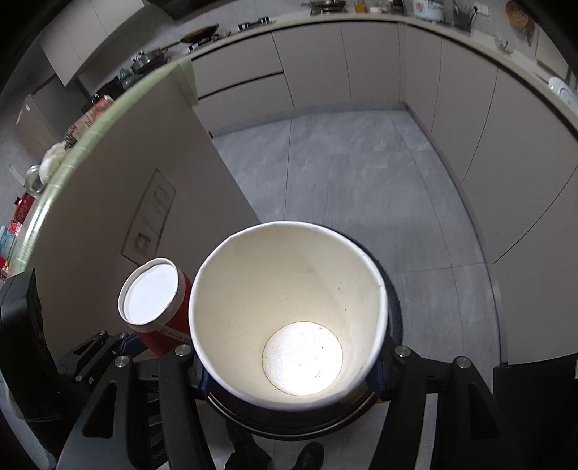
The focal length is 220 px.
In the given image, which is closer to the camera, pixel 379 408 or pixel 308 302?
pixel 308 302

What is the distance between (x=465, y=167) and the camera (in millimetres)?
780

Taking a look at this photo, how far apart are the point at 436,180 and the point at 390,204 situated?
0.364 m

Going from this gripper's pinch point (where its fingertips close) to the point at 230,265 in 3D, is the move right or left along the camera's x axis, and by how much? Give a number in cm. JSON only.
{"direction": "left", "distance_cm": 2.7}

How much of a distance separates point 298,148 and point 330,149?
0.212m

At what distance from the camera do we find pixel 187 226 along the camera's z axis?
45.9cm

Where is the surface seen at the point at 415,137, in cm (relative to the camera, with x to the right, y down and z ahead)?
(83.4, -75.1, 118.3)

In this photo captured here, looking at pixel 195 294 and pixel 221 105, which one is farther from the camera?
pixel 221 105

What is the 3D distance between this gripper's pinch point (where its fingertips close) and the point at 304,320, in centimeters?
1.0

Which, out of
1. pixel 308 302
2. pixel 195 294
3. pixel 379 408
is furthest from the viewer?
pixel 379 408

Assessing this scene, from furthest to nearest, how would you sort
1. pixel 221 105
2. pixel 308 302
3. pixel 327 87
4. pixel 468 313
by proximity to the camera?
pixel 221 105, pixel 327 87, pixel 468 313, pixel 308 302

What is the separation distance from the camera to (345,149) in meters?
1.246

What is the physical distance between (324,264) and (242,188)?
128.9cm

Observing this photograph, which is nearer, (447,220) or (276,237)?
(276,237)

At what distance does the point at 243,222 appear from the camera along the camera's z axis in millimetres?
753

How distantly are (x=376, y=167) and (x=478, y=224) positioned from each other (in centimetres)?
64.3

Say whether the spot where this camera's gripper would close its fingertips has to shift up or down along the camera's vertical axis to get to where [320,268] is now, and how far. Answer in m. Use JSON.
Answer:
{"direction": "up", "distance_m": 0.028}

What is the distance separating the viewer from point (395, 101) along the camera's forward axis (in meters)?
1.278

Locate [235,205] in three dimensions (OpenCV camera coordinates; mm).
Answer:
(-181, -142, 698)

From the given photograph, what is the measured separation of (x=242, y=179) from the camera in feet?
4.357

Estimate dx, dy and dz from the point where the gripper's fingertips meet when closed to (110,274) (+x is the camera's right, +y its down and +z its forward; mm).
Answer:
(-272, 1, 121)

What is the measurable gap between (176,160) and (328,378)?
1.612 feet

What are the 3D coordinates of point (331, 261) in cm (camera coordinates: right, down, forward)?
(1.8, 0.5, 9.5)

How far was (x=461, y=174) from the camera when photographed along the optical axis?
2.753 feet

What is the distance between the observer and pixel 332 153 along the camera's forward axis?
1.257m

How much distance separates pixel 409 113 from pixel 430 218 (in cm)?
97.0

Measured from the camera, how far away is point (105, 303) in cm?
23.1
